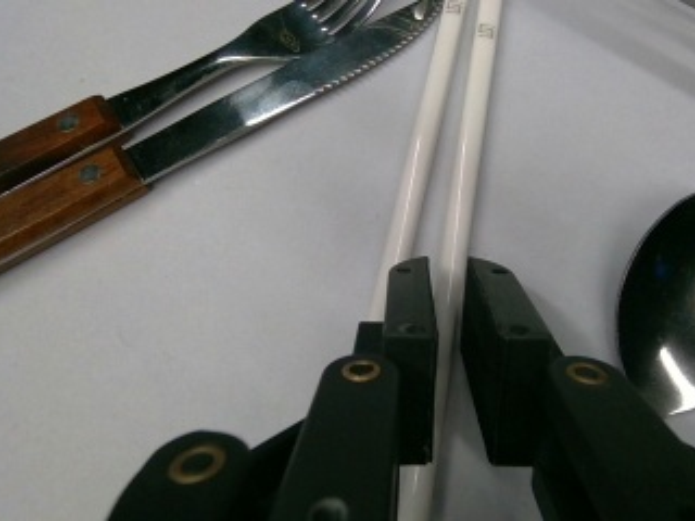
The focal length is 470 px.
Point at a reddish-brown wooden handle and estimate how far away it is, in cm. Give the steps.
Pixel: (35, 213)
Endpoints: (14, 191), (43, 247)
Apparent span = sqrt((43 - 14)^2 + (247 - 191)^2) = 63 px
Real span ≈ 1.5 cm
Depth = focal length * real span / apparent span = 470 * 1.5 / 63 = 11.2 cm
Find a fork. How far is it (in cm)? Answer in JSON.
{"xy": [302, 27], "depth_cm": 14.1}
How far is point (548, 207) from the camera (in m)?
0.121
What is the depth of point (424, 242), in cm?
10.0
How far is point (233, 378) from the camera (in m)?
0.107
